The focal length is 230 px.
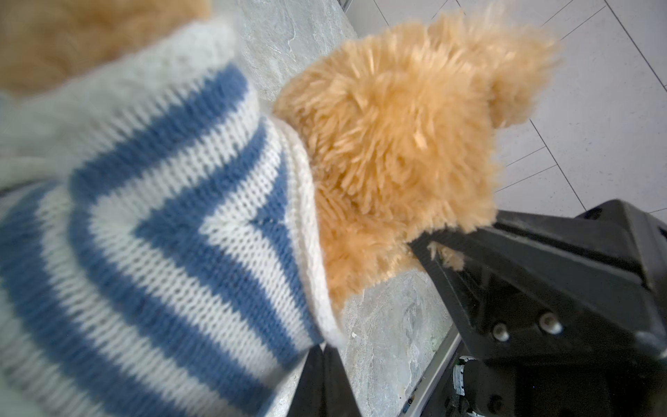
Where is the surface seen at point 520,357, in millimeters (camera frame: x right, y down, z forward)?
(86, 54, 100)

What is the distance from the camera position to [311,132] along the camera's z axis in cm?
7.4

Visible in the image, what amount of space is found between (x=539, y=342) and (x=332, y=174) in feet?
0.336

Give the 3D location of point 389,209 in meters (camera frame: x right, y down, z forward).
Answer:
(0.022, -0.004, 0.077)

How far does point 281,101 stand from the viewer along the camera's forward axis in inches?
3.21

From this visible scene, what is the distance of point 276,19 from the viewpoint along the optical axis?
0.418 m

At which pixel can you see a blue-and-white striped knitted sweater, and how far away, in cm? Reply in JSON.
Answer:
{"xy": [162, 235], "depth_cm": 4.7}

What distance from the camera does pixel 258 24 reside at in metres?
0.390

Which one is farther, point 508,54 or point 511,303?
point 511,303

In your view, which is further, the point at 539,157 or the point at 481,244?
the point at 539,157

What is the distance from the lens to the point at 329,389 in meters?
0.069

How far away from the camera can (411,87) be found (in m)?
0.070

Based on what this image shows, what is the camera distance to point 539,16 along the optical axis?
397mm

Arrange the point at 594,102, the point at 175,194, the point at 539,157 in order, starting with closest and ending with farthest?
the point at 175,194 → the point at 594,102 → the point at 539,157

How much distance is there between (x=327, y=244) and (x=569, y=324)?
8.9 cm

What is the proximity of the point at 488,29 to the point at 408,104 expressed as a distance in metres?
0.041

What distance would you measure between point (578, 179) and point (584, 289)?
519 millimetres

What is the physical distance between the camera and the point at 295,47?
419 millimetres
